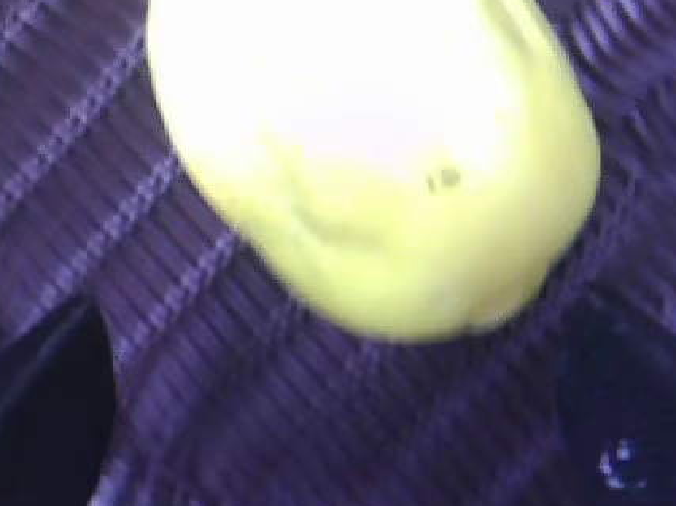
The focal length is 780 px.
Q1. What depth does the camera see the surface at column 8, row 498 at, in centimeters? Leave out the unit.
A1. 8.9

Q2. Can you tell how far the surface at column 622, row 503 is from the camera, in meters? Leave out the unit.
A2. 0.103

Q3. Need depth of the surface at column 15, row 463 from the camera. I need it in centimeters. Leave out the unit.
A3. 9.1

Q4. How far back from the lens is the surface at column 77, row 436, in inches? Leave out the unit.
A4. 4.3

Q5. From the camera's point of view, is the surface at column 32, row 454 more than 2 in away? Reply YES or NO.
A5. YES

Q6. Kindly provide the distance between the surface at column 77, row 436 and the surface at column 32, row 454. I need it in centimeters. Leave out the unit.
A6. 1.3

